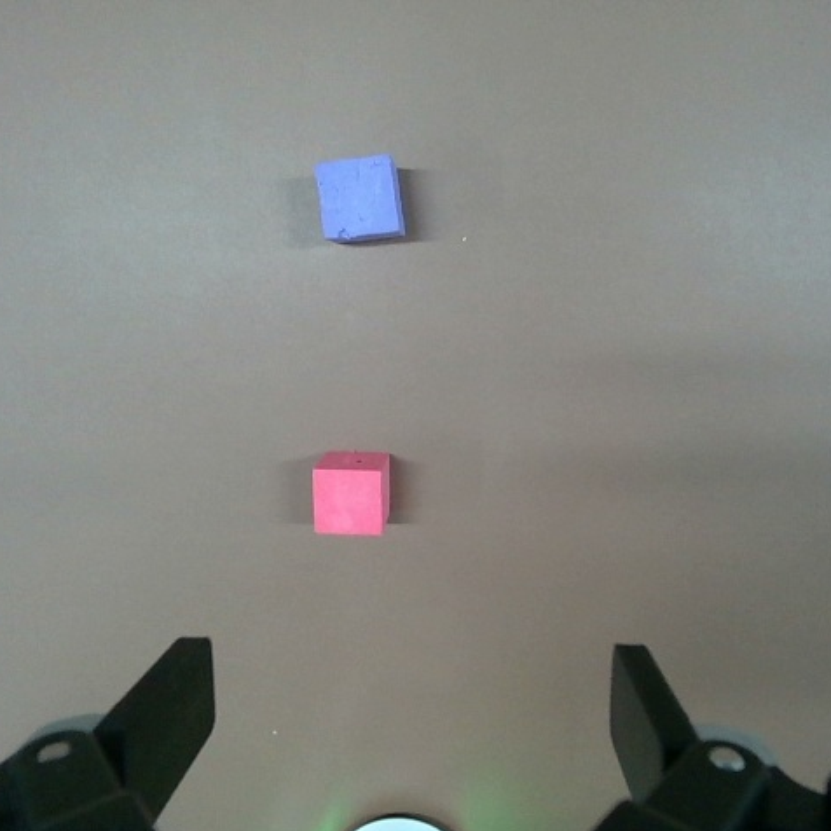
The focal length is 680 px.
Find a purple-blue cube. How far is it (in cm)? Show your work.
Pixel: (362, 198)
Edges: (356, 158), (364, 243)
Size in pixels = √((364 - 356)² + (243 - 158)²) = 85 px
Actual size ≈ 6.6 cm
Depth = focal length × actual size / size in pixels = 680 × 6.6 / 85 = 52.8 cm
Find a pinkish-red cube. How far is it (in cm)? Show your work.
Pixel: (351, 493)
Edges: (351, 453), (351, 535)
Size in pixels = 535 - 453 = 82 px
Actual size ≈ 7.4 cm
Depth = focal length × actual size / size in pixels = 680 × 7.4 / 82 = 61.4 cm
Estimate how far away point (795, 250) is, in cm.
59.4
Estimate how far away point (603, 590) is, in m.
0.664
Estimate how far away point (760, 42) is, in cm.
56.0
